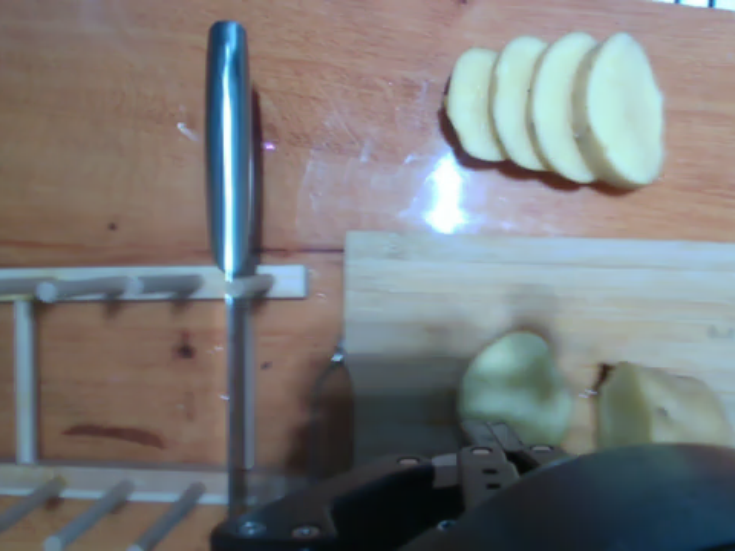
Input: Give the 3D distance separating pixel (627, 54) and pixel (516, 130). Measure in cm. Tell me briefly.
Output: Approximately 7.5 cm.
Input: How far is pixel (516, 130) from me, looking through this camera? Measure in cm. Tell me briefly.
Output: 38.9 cm or so.
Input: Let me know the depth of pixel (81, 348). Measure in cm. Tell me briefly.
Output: Depth: 43.0 cm.
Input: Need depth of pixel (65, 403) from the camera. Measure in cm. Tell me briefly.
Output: About 43.0 cm from the camera.
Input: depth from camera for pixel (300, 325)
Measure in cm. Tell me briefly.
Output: Around 42.4 cm.
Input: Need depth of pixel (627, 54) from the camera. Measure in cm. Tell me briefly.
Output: Estimated at 39.0 cm.
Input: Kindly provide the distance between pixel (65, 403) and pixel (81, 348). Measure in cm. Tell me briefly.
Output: Best guess: 3.6 cm.
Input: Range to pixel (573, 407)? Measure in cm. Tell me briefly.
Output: 40.2 cm, roughly.
